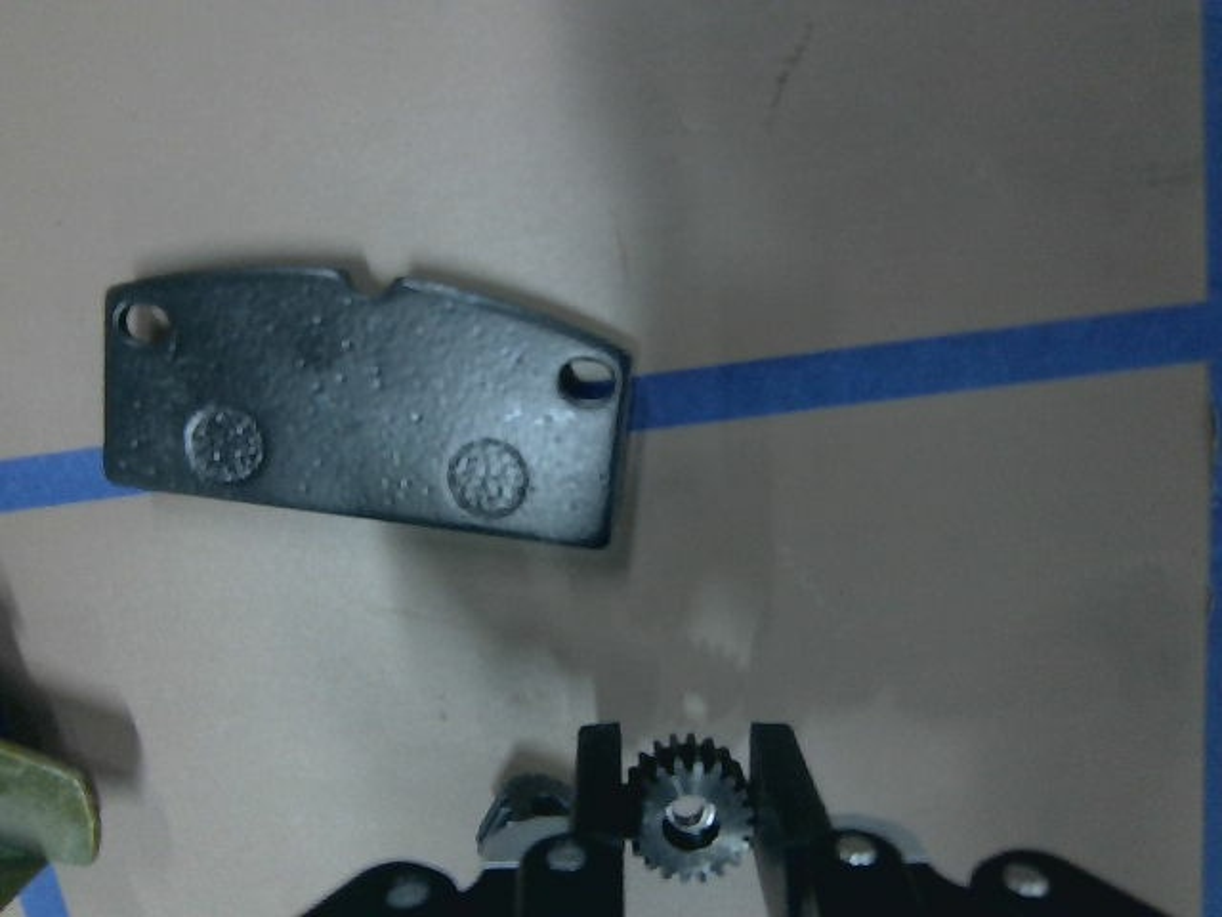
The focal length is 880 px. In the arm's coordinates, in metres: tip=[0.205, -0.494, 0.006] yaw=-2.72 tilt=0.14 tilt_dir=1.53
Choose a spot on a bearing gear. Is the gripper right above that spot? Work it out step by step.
Bearing gear: pixel (690, 784)
Spot straight below the gripper: (684, 779)
Offset right in the picture ≈ 0.001 m
Offset up in the picture ≈ 0.006 m
Picture right, in the arm's axes = (cos(yaw), sin(yaw)) = (cos(-2.72), sin(-2.72)) = (-0.912, -0.409)
Picture up, in the arm's axes = (-sin(yaw), cos(yaw)) = (0.409, -0.912)
Move = offset right × picture right + offset up × picture up = 0.001 × (-0.912, -0.409) + 0.006 × (0.409, -0.912) = (0.002, -0.006) m
Goal = tip + move = (0.205, -0.494) + (0.002, -0.006) = (0.207, -0.500) m
Distance to move = √(0.002² + (-0.006)²) = 0.006 m
Lined up (within 0.02 m)? 0.006 < 0.02, so yes
